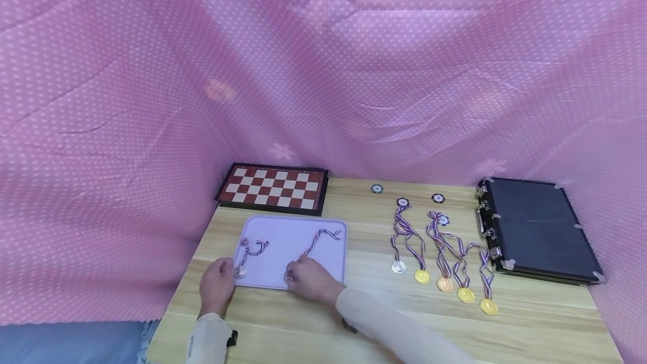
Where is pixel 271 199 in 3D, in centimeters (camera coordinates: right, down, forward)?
(-17.0, 5.8, 73.8)

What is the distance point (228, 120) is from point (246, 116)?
0.057 meters

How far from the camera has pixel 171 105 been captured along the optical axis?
1.867ft

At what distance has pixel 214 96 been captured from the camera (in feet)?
1.936

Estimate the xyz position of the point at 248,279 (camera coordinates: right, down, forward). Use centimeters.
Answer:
(-21.0, 28.4, 64.0)

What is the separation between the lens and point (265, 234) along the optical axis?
0.697 m

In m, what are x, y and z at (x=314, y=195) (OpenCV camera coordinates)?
(-0.039, 0.045, 0.733)

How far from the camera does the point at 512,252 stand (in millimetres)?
582

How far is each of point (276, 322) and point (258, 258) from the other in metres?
0.177

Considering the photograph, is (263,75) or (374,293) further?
(374,293)

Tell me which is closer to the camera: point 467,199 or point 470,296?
point 470,296

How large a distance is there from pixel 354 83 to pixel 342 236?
440 millimetres

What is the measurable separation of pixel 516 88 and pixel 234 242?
0.783 m

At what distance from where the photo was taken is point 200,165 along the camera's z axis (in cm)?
69.7

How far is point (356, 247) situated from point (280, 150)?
1.286 feet

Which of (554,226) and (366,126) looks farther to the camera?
(554,226)

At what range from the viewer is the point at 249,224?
72.0cm

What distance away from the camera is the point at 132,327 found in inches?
23.32

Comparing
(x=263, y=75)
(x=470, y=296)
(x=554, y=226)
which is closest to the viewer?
(x=263, y=75)

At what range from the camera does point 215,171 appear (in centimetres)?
79.0

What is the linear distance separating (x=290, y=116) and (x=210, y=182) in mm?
370

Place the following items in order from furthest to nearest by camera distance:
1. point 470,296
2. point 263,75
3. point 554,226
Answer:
point 554,226, point 470,296, point 263,75

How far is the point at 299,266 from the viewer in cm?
56.3
